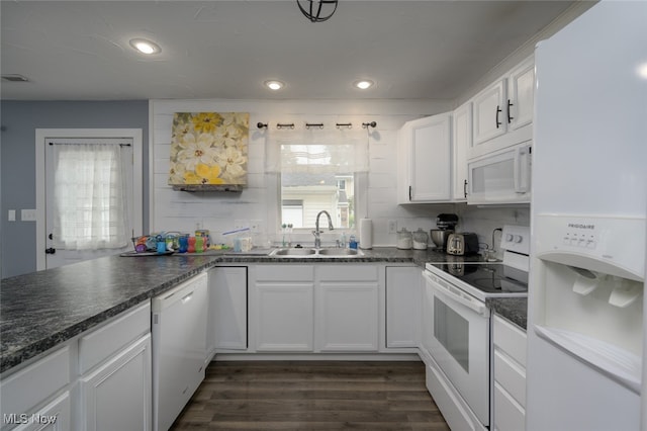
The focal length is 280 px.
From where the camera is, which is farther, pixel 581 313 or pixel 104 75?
pixel 104 75

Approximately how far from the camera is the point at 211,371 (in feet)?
7.50

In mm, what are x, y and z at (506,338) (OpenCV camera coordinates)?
(757, 507, 1172)

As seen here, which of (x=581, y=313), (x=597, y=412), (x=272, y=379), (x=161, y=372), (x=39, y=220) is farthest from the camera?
(x=39, y=220)

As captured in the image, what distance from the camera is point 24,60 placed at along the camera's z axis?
2170 mm

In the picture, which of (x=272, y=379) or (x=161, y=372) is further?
(x=272, y=379)

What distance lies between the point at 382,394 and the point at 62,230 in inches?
135

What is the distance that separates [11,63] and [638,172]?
3.64 meters

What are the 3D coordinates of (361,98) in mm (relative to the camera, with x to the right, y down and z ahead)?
(390, -1200, 2920)

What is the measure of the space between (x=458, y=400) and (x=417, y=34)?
222 centimetres

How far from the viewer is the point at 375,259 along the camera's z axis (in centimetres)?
237

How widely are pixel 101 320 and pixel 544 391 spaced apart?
4.81 ft

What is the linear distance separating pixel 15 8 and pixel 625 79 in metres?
2.77

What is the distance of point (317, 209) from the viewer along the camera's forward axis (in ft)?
9.91

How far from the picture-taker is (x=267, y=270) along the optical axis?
93.4 inches

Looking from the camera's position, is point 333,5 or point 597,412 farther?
point 333,5

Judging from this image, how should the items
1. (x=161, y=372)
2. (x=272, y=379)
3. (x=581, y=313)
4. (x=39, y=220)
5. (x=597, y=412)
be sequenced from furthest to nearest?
(x=39, y=220) → (x=272, y=379) → (x=161, y=372) → (x=581, y=313) → (x=597, y=412)

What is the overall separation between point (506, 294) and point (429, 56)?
5.78 ft

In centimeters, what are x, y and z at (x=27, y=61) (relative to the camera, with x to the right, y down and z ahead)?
(-227, -119, 219)

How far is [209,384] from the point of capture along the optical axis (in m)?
2.11

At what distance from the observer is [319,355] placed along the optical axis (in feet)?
7.98

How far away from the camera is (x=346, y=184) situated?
9.95 ft

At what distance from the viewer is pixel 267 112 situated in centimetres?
295
